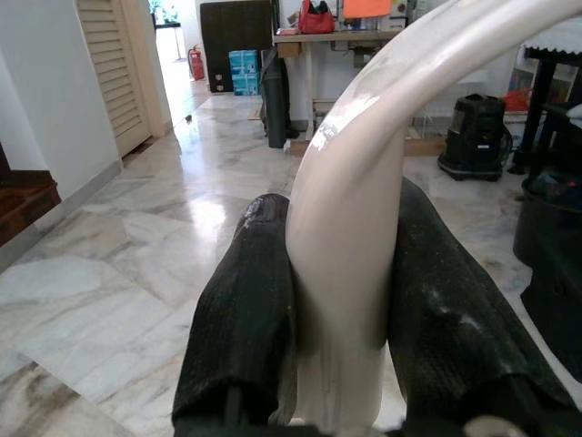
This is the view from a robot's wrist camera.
### How far is the spot at pixel (138, 273) from me, looking through this camera?
130.1 cm

### Could you check which is nearer to the camera, the spot at pixel (92, 374) or the spot at pixel (547, 21)?
the spot at pixel (547, 21)

### Find the distance between the spot at pixel (144, 414) and the spot at pixel (547, 21).
100.0 cm

### Quick one: depth of the spot at pixel (146, 316)?
111.6 cm

### Estimate the distance that separates the spot at pixel (367, 390) and the spot at pixel (541, 27).
9.7 cm

### Along the viewing direction, how far away is the spot at pixel (367, 390)?
8.8 cm

